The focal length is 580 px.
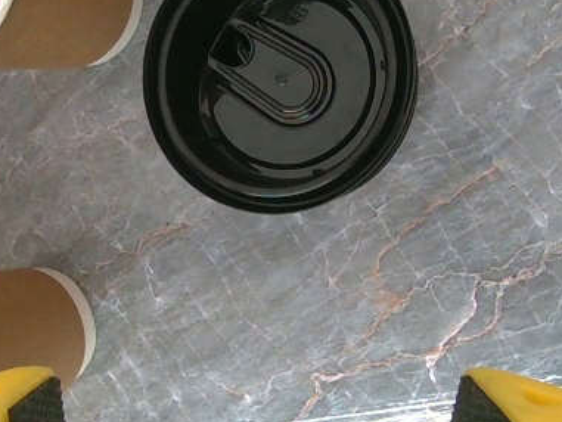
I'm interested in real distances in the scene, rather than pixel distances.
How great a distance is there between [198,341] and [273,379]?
0.038m

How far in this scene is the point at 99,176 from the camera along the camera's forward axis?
0.271m

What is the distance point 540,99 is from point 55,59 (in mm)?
185

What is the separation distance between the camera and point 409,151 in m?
0.226

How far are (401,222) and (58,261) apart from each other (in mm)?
169

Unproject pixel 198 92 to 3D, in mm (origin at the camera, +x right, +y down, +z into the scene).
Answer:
(-29, -42, 202)

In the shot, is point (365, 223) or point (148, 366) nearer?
point (365, 223)

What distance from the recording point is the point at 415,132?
0.224 metres

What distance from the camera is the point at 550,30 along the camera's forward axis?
8.11 inches

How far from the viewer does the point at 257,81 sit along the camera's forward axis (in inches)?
7.82

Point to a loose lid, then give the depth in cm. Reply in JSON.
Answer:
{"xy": [279, 71], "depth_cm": 19.6}

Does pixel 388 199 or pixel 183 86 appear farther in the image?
pixel 388 199

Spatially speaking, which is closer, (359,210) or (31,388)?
(31,388)

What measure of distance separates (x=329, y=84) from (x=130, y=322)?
153 millimetres

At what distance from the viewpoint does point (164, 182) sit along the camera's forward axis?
0.854ft

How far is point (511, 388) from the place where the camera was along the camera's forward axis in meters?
0.083

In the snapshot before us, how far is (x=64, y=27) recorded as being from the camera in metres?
0.205

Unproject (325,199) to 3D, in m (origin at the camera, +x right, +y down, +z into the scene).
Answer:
(0.014, -0.004, 0.182)
